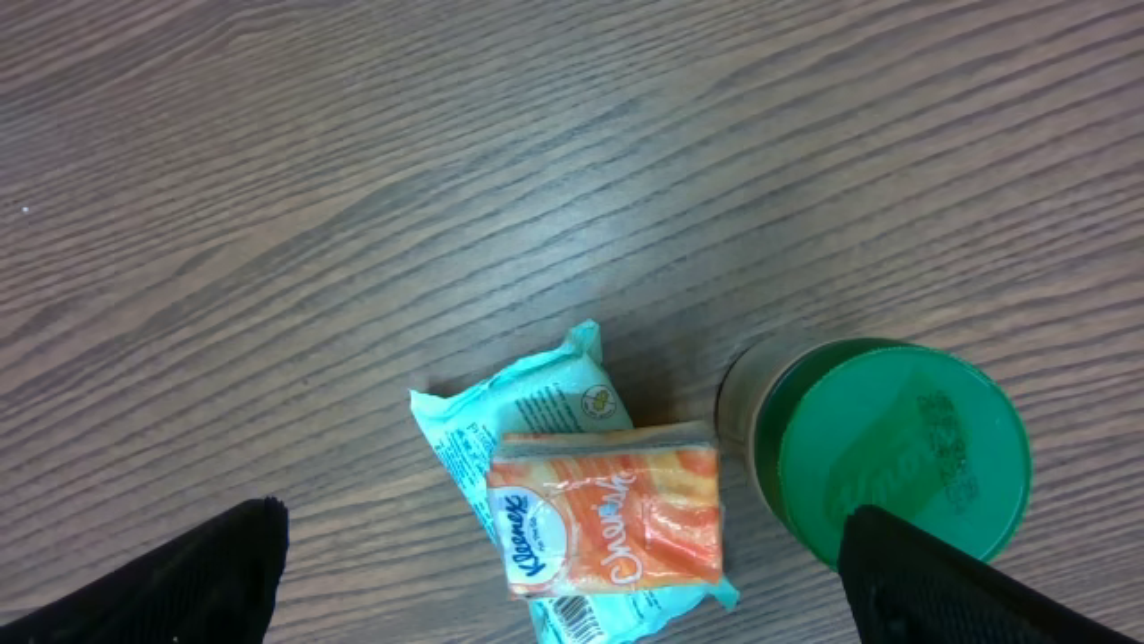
| the green cap depth | 15.2 centimetres |
| the orange packet at (601, 498) width across | 7.3 centimetres |
| the orange packet at (601, 498) depth | 18.7 centimetres |
